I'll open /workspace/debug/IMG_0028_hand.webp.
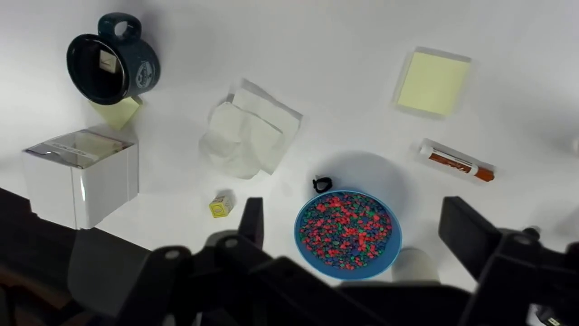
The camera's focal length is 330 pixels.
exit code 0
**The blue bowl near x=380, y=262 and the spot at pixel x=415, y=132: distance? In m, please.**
0.235 m.

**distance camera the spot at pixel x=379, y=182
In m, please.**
0.576 m.

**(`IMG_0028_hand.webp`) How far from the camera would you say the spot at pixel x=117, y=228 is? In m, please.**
0.769 m.

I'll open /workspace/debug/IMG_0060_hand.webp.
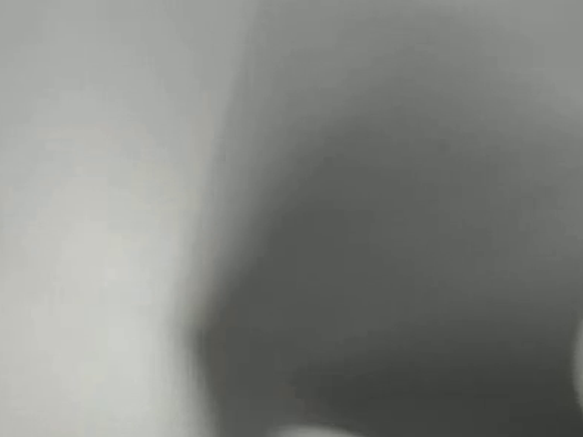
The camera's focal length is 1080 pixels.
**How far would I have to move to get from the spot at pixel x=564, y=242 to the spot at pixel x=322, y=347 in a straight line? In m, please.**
0.035 m.

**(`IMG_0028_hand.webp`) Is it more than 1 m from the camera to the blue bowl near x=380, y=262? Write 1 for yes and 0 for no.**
0

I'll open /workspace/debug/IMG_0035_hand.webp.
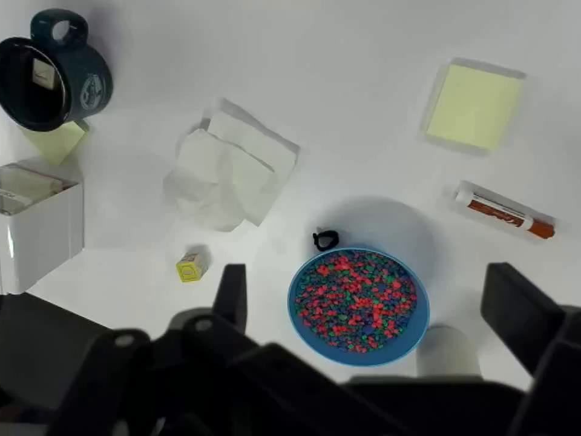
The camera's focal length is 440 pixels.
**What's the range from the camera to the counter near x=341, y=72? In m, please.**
0.514 m.

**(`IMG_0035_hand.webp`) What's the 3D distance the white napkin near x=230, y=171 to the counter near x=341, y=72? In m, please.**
0.191 m.

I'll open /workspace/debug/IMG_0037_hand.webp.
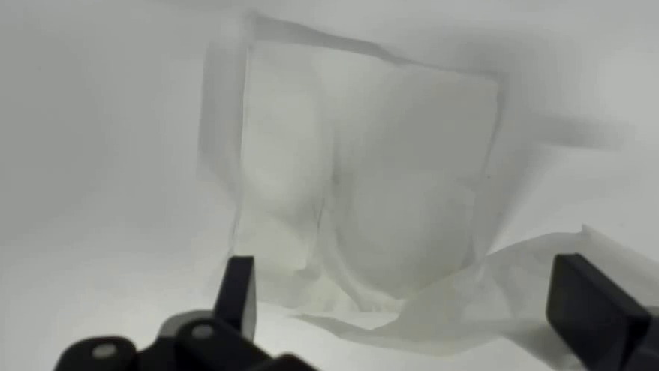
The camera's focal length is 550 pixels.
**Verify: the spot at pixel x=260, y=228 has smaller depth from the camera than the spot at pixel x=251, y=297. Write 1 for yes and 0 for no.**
0

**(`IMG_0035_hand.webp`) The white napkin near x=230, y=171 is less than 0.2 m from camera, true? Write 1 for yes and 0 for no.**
0

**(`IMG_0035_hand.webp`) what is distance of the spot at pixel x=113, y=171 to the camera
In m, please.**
0.640 m.

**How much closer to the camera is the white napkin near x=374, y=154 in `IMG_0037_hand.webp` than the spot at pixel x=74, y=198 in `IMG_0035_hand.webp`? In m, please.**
0.388 m.

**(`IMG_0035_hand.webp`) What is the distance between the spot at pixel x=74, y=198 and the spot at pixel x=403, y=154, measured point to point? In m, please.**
0.467 m.

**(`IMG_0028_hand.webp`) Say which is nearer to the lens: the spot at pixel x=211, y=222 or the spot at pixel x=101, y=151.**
The spot at pixel x=101, y=151.

